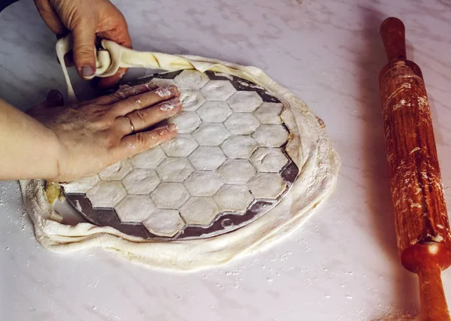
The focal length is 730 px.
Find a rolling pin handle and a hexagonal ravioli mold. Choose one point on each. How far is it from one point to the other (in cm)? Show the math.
Rolling pin handle: at (394, 39), depth: about 92.3 cm
Hexagonal ravioli mold: at (206, 161), depth: about 82.3 cm
Offset across the image: about 28.2 cm
Depth offset = 92.3 - 82.3 = 10.0 cm
Distance = sqrt(offset across the image^2 + depth offset^2) = sqrt(28.2^2 + 10.0^2) = 29.9 cm
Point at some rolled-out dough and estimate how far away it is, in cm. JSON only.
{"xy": [203, 159], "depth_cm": 82.5}
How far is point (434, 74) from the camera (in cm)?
95.9
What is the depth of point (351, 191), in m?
0.818
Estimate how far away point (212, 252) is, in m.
0.755
